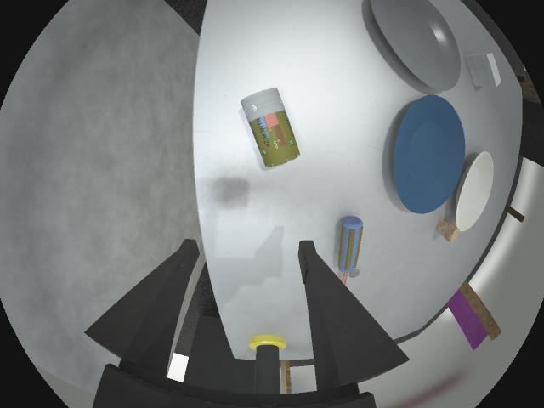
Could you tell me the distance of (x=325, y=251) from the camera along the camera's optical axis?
223 millimetres

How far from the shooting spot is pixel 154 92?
326 mm

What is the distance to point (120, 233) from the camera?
28.0cm

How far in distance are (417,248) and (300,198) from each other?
243 millimetres

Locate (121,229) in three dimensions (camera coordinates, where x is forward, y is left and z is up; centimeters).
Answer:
(28.4, 32.2, -5.3)

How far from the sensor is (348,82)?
0.448 feet

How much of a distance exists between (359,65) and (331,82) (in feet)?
0.133

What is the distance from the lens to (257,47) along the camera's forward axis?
12.2cm

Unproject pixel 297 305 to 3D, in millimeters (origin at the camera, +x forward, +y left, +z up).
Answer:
(280, -44, -180)

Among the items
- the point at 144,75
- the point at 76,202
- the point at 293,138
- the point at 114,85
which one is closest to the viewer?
the point at 293,138

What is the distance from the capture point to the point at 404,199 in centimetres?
17.3

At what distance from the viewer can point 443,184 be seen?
0.561 feet

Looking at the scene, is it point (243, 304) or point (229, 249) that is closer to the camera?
point (229, 249)

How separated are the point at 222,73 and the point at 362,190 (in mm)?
193

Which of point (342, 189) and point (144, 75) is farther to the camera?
point (144, 75)

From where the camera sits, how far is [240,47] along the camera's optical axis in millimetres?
121

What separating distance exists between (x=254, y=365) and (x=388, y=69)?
2.012 meters

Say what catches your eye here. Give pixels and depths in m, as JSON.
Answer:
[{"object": "cylinder", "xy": [447, 229], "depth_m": 0.188}, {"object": "battery", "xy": [270, 127], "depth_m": 0.128}, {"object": "plate", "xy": [428, 154], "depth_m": 0.160}, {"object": "coin", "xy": [354, 274], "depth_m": 0.245}, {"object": "screwdriver", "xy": [349, 245], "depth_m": 0.188}]
